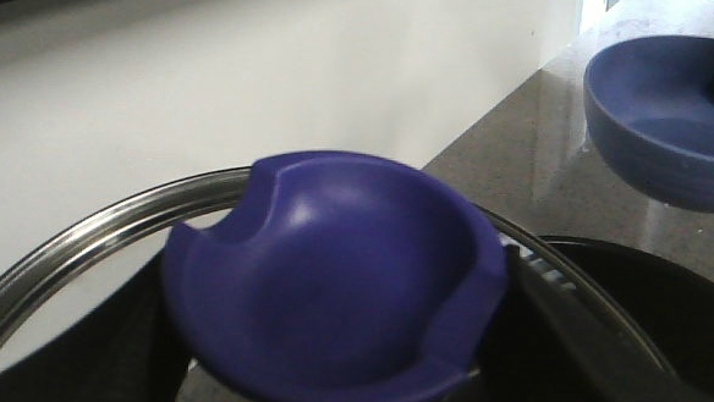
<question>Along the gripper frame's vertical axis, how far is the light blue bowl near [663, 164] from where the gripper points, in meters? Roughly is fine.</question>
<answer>Down by 0.07 meters.</answer>
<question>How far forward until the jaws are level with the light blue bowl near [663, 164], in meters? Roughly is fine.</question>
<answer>0.19 meters.</answer>
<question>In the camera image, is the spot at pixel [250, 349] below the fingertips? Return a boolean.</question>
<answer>True.</answer>
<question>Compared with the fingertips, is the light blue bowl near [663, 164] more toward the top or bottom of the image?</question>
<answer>Top.</answer>
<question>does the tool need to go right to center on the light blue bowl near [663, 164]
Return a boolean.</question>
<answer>True</answer>
